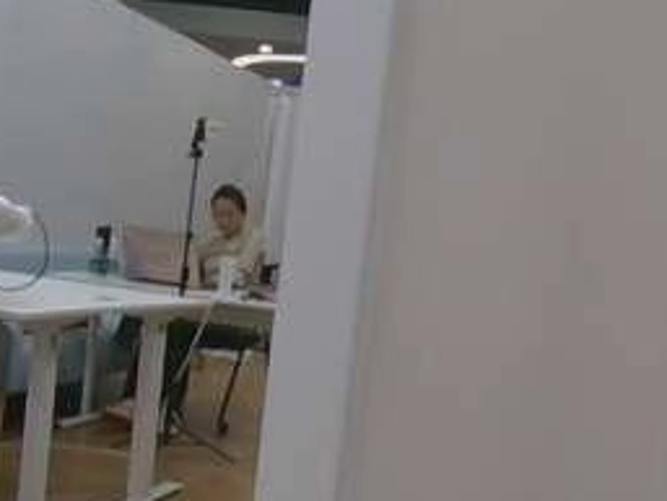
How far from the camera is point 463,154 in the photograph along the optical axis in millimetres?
635

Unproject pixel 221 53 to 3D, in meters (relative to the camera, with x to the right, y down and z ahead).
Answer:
(-0.681, -1.231, 6.645)

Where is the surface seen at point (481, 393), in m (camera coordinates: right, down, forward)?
(0.093, 0.090, 0.630)

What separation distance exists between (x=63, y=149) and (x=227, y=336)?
143.2 centimetres

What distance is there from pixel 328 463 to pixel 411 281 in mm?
127

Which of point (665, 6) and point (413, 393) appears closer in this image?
point (665, 6)

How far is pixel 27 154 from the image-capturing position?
5170mm

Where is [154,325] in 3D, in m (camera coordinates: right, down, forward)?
(-0.603, 0.262, 3.590)

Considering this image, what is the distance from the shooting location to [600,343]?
608mm

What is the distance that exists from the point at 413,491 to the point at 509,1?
31.3cm

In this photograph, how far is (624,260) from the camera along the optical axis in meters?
0.604

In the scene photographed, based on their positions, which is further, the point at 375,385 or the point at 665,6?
the point at 375,385

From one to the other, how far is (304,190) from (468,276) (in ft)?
0.386

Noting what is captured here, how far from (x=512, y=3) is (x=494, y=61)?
1.43 inches

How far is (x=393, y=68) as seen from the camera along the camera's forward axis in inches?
25.46

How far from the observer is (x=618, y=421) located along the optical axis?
0.603 meters

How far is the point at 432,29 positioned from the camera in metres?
0.641

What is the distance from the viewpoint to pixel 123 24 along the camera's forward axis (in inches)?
231.82

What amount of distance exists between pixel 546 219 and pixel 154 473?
3597 millimetres

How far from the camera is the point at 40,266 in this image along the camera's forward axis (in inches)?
148.49
